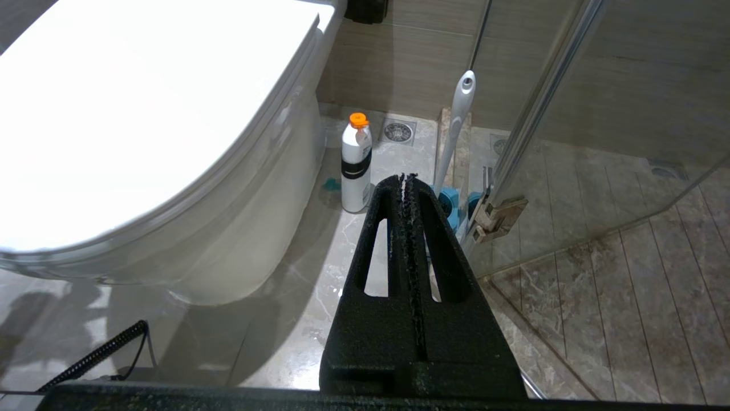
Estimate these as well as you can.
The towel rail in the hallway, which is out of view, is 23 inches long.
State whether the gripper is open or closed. It is closed.
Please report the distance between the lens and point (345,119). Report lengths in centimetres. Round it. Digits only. 103
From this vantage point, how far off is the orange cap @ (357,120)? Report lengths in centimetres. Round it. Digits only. 68
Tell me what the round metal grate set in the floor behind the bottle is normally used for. Draining water
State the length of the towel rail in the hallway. The towel rail in the hallway is 23 inches long.
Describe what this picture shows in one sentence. A black gripper points down at a bathroom floor, with a white toilet on the left, a white bottle with an orange cap and a brush in the middle, and a glass shower enclosure on the right.
